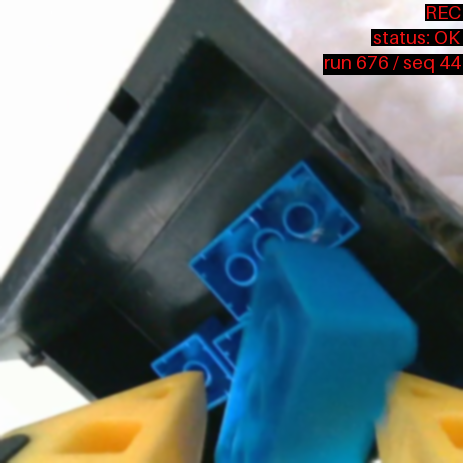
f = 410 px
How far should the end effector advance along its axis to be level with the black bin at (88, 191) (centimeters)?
~3.3 centimeters.
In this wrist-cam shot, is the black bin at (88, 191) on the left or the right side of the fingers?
Left.
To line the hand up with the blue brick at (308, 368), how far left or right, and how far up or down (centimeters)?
Right 0.3 centimeters / up 1.8 centimeters.
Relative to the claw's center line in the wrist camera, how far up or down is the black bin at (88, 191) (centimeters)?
Up 3.6 centimeters.
